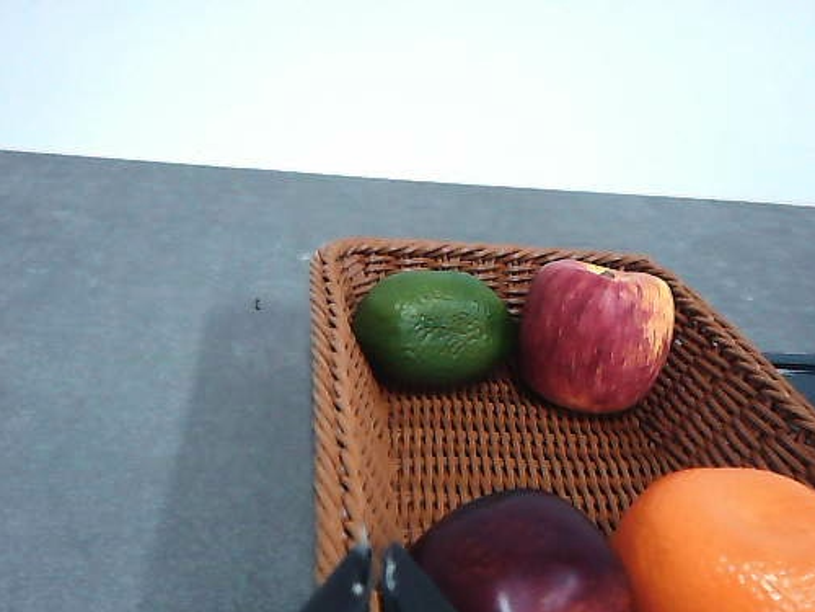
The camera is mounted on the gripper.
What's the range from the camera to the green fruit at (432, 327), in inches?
13.6 in
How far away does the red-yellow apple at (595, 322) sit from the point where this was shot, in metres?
0.332 m
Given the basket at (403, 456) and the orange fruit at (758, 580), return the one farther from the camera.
the basket
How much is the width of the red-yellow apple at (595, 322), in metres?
0.067 m
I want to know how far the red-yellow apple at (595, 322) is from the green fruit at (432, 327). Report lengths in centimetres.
7.3 cm
